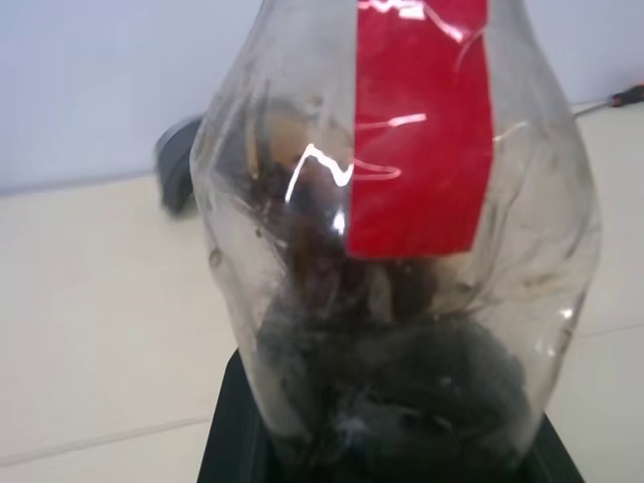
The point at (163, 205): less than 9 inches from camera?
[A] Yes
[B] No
B
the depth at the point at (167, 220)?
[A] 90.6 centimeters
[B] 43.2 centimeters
B
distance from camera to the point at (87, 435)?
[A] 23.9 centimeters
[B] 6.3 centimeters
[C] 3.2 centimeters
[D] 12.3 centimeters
A
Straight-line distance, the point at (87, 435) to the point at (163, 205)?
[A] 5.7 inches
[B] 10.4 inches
B
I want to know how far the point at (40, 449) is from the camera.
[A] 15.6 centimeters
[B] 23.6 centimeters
B
